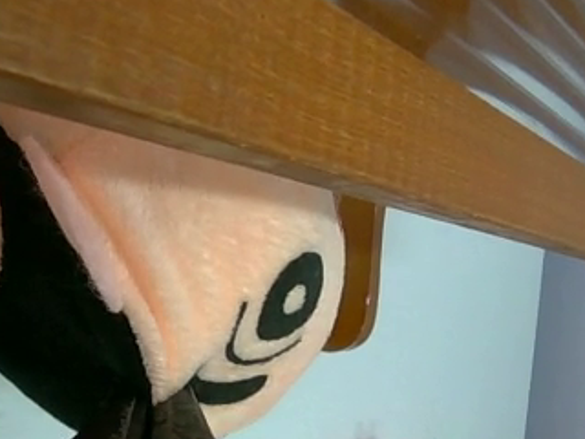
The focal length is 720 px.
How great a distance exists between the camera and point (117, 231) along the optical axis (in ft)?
0.369

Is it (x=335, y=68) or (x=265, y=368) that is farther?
(x=265, y=368)

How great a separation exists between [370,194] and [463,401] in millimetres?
479

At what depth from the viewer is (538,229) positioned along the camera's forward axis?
15.5 cm

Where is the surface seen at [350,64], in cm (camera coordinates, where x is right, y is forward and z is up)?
(0.7, 9.3, 1.9)

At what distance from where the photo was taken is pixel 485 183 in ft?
0.426

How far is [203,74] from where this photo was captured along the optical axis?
71 millimetres

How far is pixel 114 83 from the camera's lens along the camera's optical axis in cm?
6.1

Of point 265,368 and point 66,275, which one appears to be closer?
point 66,275

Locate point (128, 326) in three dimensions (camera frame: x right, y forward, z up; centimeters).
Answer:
(-2.7, 11.4, -1.7)

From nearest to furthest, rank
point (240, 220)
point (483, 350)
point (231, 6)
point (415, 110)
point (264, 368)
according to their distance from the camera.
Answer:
point (231, 6), point (415, 110), point (240, 220), point (264, 368), point (483, 350)

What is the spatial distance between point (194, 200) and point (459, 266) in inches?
17.02

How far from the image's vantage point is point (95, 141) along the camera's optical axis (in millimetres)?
111

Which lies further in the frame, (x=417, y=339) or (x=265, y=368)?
(x=417, y=339)

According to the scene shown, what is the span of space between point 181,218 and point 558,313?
65.0 cm

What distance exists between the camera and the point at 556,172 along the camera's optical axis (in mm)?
164

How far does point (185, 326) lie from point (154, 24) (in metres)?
0.065

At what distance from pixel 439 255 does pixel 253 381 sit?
14.65 inches

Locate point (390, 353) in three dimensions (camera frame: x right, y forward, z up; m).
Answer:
(0.059, 0.448, -0.083)

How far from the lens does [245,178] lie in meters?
0.129

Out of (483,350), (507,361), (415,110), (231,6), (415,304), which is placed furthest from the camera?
(507,361)

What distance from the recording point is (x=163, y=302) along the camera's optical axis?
0.117 m

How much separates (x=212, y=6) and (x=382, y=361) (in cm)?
39.0
